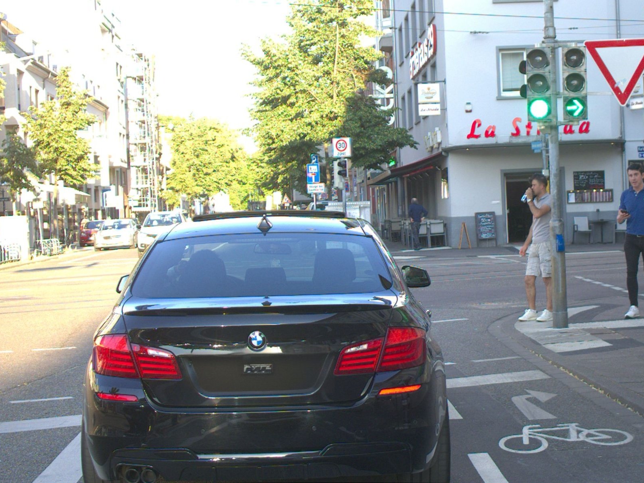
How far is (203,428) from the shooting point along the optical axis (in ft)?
20.1

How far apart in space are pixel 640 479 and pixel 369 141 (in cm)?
3979

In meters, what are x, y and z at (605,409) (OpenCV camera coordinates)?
(2.00, 1.17, 9.73)

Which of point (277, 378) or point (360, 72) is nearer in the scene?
point (277, 378)

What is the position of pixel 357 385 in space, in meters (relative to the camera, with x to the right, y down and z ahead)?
(0.16, 0.64, 6.16)

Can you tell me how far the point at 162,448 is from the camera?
6.08 m

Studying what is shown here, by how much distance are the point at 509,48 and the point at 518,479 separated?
37.7 metres

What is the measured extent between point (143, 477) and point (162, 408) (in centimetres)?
32

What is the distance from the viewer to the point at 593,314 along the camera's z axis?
55.5 feet

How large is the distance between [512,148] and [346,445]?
38.8m

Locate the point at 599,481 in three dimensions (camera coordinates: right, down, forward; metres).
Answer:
(1.49, 1.28, 7.39)

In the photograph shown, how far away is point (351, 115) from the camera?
4828 cm

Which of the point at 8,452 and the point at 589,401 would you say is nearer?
the point at 8,452

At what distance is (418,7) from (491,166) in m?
15.6

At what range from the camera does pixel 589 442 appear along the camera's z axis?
333 inches

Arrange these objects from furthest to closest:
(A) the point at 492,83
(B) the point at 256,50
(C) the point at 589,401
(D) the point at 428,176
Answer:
(D) the point at 428,176 → (B) the point at 256,50 → (A) the point at 492,83 → (C) the point at 589,401

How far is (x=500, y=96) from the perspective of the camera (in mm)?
44238

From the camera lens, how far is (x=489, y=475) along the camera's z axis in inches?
305

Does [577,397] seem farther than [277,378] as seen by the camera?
Yes

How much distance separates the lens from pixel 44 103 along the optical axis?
3113 inches

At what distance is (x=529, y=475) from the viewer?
7.67 meters

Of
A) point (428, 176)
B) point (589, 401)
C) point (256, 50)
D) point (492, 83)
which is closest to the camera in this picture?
point (589, 401)

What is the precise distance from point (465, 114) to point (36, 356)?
102ft
